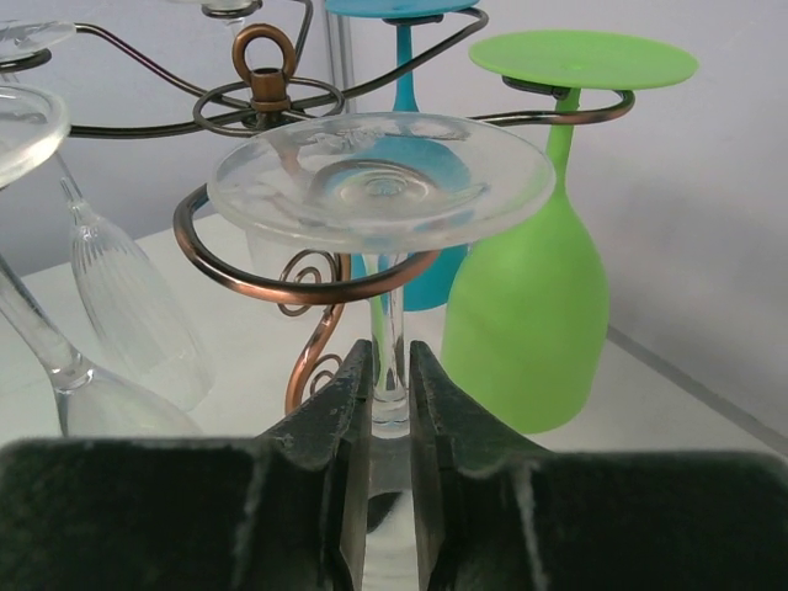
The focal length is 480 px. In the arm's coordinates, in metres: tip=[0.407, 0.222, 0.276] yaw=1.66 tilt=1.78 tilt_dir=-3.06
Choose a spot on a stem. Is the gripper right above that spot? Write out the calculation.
Stem: at (406, 92)
Where the gripper would land: (392, 349)
Error right in the picture ≈ 0.009 m
Error up in the picture ≈ 0.194 m
Picture right, in the arm's axes = (cos(yaw), sin(yaw)) = (cos(1.66), sin(1.66)) = (-0.089, 0.996)
Picture up, in the arm's axes = (-sin(yaw), cos(yaw)) = (-0.996, -0.089)
Move = error right × picture right + error up × picture up = 0.009 × (-0.089, 0.996) + 0.194 × (-0.996, -0.089) = (-0.194, -0.008) m
New position = tip + move = (0.407, 0.222) + (-0.194, -0.008) = (0.213, 0.214) m
Length of the move = √((-0.194)² + (-0.008)²) = 0.194 m
Lined up (within 0.02 m)? 0.194 ≥ 0.02, so no
